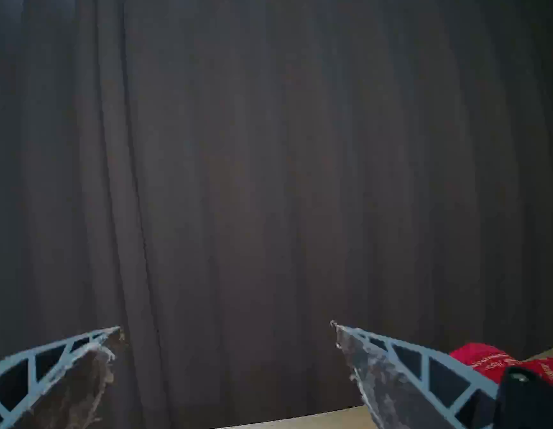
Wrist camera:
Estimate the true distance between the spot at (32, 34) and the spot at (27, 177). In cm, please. Approximately 45.0 cm.
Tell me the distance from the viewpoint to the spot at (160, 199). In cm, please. It's roughly 83.7 cm from the lens.
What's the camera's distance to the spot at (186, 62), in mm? Roughly 873 mm from the viewpoint.
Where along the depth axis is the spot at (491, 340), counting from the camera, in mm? Looks like 976 mm.
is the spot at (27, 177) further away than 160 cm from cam Nope
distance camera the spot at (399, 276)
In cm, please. Depth: 93.8 cm.
